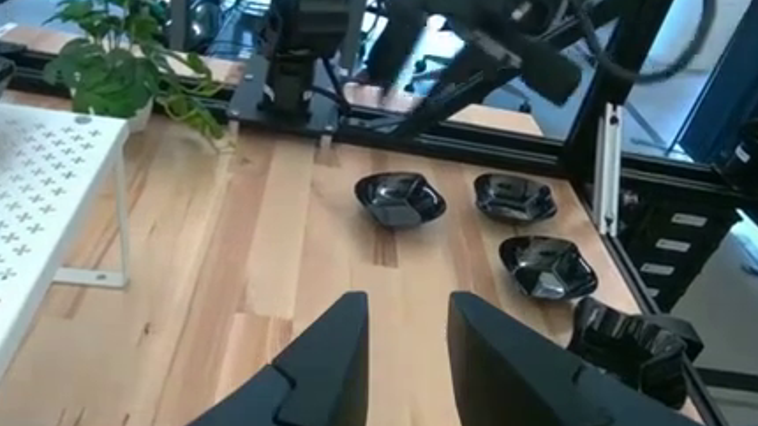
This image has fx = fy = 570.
Euclidean distance to the rounded glossy black mini plate at pixel 401,199 from fingertips (meters) = 0.44
